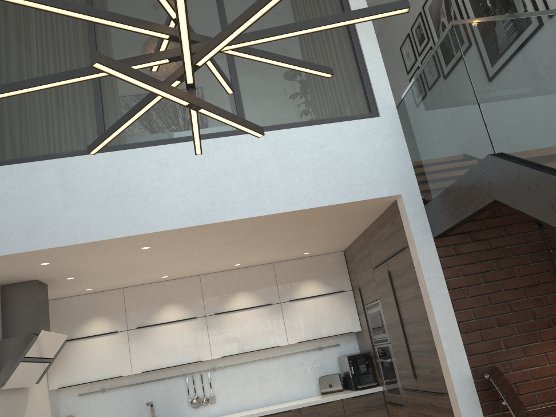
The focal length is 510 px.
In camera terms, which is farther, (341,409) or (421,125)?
(341,409)

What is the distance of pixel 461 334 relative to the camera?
3814mm

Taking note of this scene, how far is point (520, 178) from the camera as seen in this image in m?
2.83

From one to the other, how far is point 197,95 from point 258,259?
210cm

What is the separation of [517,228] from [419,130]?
3.70ft

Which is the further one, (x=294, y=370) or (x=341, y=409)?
(x=294, y=370)

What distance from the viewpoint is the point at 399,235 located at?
4276 mm

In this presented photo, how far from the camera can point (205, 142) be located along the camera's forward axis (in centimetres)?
406

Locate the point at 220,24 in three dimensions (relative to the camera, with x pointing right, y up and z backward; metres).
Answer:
(-0.51, 1.62, -4.46)

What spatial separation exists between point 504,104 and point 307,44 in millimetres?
2054

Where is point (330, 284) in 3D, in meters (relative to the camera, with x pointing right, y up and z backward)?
(0.61, -0.88, -5.94)

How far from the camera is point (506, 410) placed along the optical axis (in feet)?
12.1

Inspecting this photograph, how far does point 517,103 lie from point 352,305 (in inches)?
139

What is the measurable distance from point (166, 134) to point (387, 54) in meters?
4.36

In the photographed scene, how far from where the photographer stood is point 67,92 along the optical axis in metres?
4.12

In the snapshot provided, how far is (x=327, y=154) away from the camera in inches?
163

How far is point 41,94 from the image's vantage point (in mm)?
4096

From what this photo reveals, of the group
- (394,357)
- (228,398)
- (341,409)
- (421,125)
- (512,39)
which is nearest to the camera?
(512,39)

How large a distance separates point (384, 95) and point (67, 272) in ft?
10.5

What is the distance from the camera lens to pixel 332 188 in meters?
4.05

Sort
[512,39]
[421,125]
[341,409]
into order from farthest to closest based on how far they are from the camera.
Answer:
[341,409], [421,125], [512,39]

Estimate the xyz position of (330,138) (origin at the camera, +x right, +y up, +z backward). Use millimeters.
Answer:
(436, 575, -4184)

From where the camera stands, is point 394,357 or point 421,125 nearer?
point 421,125
